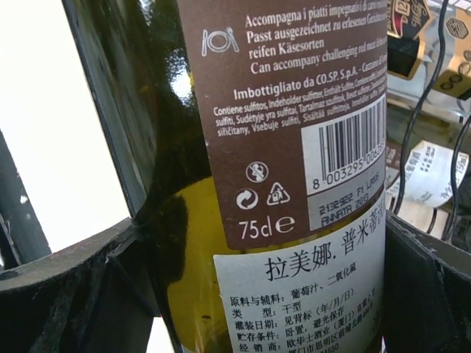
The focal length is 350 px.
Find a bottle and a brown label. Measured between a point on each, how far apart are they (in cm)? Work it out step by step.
Bottle: at (233, 52), depth: about 6.4 cm
Brown label: at (460, 82), depth: about 27.2 cm
Difference in the image plane: about 15.6 cm
Depth difference = 27.2 - 6.4 = 20.8 cm
Total distance = sqrt(difference in the image plane^2 + depth difference^2) = sqrt(15.6^2 + 20.8^2) = 26.0 cm
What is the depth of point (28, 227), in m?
0.32
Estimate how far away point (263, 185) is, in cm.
7.3
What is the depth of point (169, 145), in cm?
7.4
